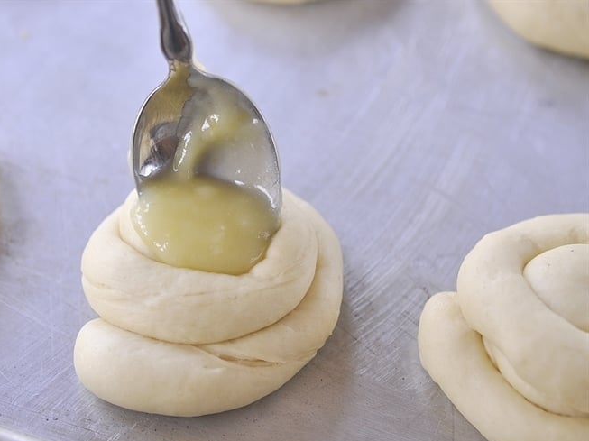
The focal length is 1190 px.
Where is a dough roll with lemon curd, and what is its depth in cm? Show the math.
Location: (206, 317)
Edges: (76, 346), (341, 287)
Apparent size = sqrt((341 - 76)^2 + (346 - 287)^2) = 271 px
Real size: about 7.9 cm
Depth = focal length * real size / apparent size = 1190 * 7.9 / 271 = 34.7 cm
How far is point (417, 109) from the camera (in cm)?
44.3
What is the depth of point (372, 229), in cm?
40.3
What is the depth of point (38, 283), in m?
0.39
